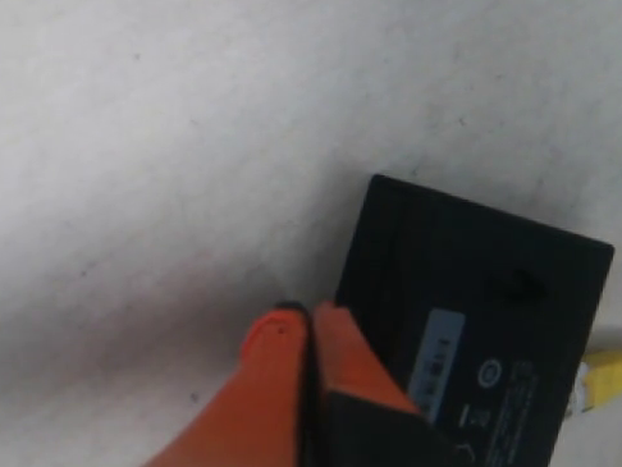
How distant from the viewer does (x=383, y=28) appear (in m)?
0.132

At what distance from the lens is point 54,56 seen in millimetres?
104

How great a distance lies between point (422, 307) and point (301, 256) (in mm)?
31

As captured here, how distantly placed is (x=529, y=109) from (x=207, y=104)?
83 mm

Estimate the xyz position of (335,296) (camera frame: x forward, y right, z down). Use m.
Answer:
(0.134, 0.005, 0.013)

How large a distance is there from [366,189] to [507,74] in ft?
0.153

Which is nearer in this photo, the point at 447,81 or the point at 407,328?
the point at 407,328

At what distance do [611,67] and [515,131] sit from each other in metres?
0.036

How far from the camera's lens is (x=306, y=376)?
10.4 cm

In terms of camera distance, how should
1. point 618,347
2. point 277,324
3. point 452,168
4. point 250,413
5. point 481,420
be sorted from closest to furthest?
1. point 250,413
2. point 277,324
3. point 481,420
4. point 452,168
5. point 618,347

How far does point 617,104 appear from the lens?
0.559 ft

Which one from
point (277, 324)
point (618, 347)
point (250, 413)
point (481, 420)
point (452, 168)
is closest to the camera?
point (250, 413)

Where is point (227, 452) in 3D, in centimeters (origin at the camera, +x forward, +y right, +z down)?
(7.2, -0.9, 2.4)

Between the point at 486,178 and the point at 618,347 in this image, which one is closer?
the point at 486,178

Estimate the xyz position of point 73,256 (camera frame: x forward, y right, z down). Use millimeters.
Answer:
(114, -42, 4)

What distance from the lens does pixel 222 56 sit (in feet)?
0.386

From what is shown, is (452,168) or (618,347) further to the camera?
(618,347)

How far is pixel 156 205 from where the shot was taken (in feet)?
0.389

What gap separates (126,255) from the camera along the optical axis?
0.387ft

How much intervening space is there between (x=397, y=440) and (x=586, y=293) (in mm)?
74

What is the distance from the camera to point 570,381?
13.6cm

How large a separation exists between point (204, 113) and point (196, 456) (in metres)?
0.067

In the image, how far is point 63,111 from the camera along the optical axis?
0.107 meters
